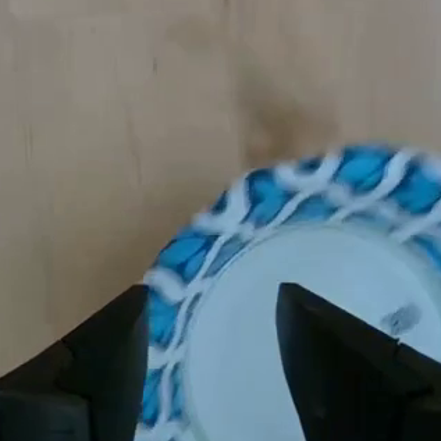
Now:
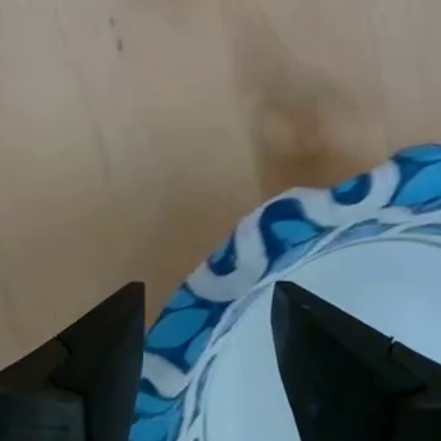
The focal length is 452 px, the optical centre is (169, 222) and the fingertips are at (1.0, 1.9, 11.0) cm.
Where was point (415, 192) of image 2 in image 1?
[349, 173]
